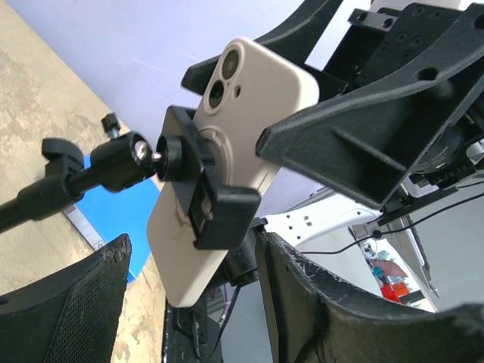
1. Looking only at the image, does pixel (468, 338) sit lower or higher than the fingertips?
lower
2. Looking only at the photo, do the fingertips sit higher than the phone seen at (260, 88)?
no
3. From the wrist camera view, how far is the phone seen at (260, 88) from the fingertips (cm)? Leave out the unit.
7.6
